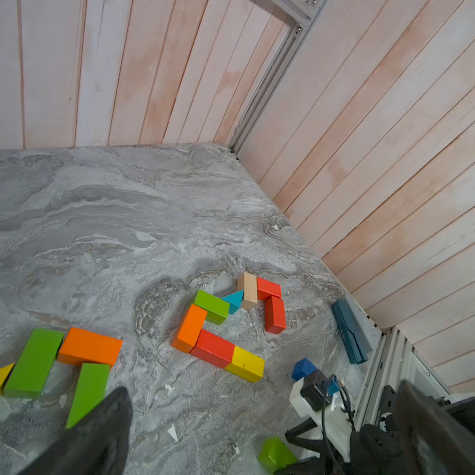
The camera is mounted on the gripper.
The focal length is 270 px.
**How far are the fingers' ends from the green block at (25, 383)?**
Approximately 30.3 cm

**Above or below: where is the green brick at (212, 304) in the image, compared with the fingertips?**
Above

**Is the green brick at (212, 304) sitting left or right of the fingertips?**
Left

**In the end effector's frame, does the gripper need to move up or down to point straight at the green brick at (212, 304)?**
Down

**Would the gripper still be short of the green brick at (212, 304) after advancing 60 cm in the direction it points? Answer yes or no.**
No

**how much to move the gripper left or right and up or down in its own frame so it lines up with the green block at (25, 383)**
23.7 cm to the left and 14.9 cm down

